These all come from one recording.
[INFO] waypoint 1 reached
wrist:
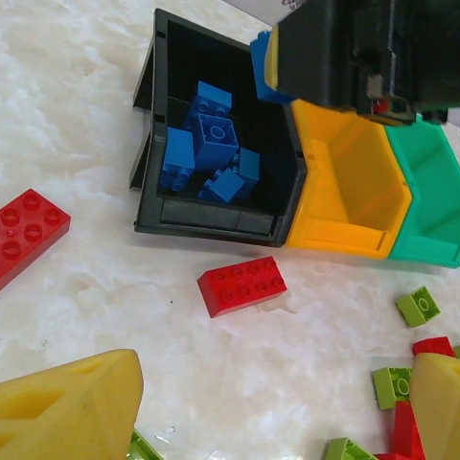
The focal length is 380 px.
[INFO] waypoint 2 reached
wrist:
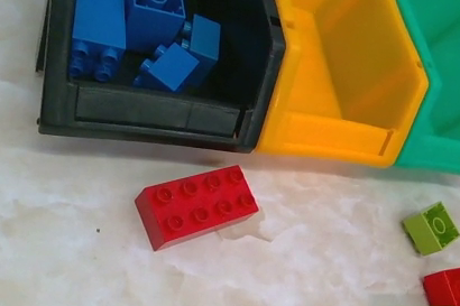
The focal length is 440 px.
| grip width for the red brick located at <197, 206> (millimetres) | 32 |
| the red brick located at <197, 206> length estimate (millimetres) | 66 |
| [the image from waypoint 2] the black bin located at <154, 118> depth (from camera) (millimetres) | 234 |
